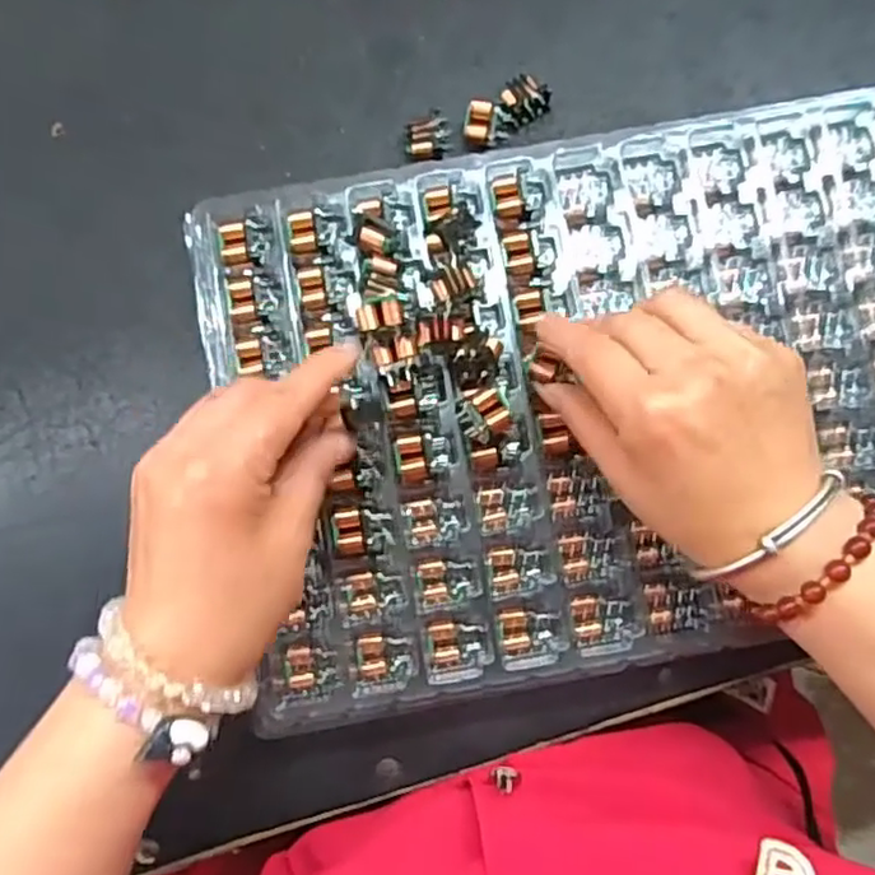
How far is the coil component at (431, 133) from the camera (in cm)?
38.3
